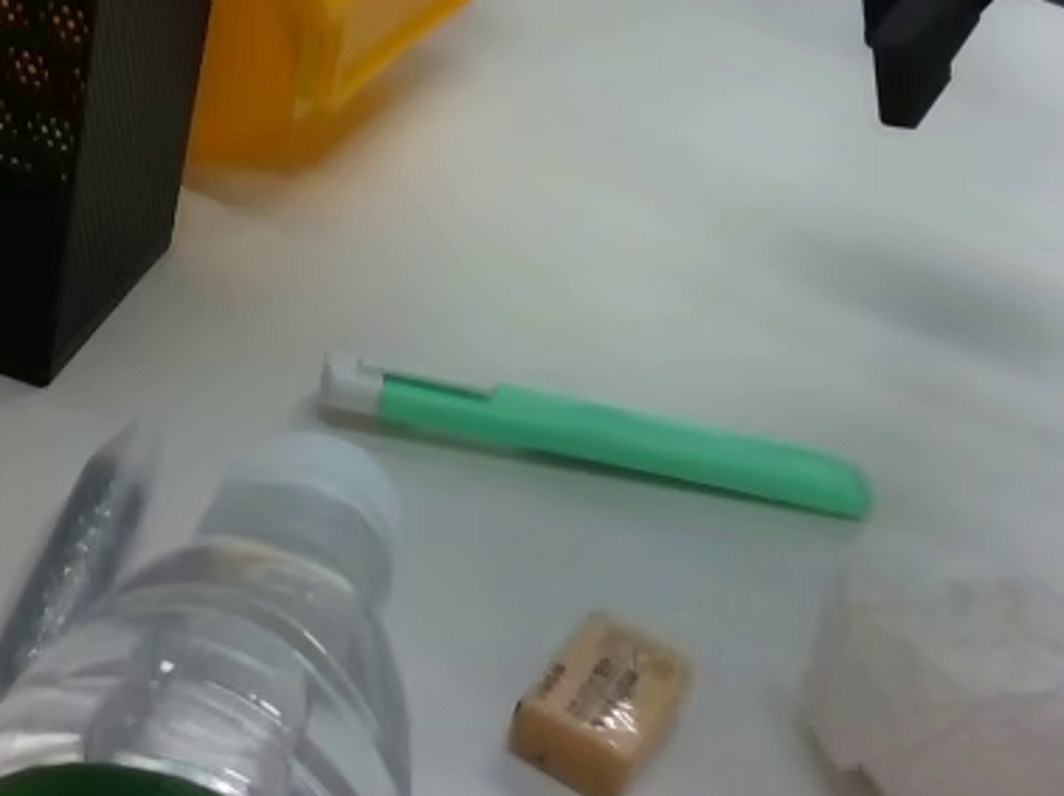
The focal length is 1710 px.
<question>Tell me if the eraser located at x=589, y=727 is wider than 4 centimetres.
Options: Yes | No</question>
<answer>No</answer>
